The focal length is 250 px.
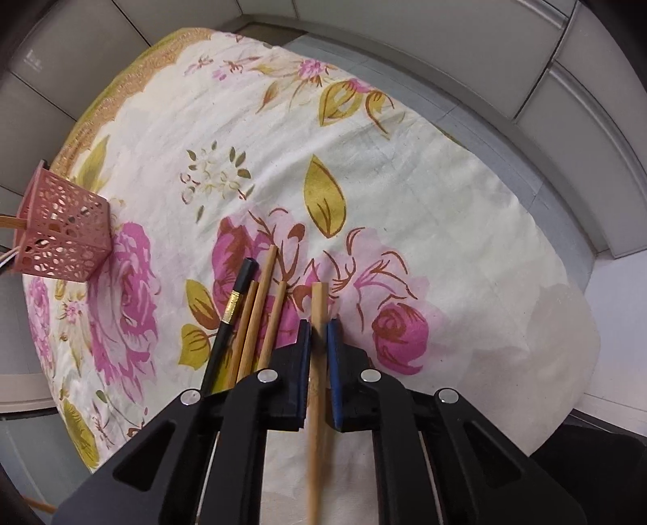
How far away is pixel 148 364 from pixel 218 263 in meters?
0.104

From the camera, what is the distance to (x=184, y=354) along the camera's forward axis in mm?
146

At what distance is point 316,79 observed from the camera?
0.545ft

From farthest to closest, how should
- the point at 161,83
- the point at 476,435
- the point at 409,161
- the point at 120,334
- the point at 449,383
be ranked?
the point at 161,83 > the point at 120,334 > the point at 409,161 > the point at 449,383 > the point at 476,435

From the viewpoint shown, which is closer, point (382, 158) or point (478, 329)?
point (478, 329)

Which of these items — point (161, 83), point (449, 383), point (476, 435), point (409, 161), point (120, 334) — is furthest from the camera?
point (161, 83)

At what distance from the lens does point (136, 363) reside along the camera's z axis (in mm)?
153

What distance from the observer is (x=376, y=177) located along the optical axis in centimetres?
14.1

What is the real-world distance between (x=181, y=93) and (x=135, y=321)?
0.245 meters

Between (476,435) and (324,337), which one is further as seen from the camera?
(324,337)

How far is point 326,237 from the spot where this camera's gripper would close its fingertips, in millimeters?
55

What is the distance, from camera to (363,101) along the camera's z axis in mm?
153

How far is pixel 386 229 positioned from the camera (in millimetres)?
136

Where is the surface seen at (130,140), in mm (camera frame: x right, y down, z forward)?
(-221, -148, 201)

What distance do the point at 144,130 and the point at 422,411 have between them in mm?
333

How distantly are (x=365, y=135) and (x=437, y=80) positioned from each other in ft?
1.868

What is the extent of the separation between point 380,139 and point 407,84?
57.8 centimetres

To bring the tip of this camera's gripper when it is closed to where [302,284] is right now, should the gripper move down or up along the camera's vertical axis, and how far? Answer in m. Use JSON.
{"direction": "up", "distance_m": 0.027}

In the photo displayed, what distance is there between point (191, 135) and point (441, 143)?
20.3 cm

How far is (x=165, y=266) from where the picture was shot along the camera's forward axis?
16.1 cm

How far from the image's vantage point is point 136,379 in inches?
5.92

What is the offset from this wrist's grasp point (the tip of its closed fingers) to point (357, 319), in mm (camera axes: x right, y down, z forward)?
(20, -8, 2)

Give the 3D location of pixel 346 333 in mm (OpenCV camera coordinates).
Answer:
(15, 36, 131)

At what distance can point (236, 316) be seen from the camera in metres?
0.144

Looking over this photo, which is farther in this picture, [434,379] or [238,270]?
[238,270]

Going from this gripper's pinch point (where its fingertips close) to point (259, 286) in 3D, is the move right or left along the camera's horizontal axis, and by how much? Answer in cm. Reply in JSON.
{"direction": "left", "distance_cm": 3.6}

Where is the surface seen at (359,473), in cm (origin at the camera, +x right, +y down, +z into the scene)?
(2.5, 12.8, 11.4)
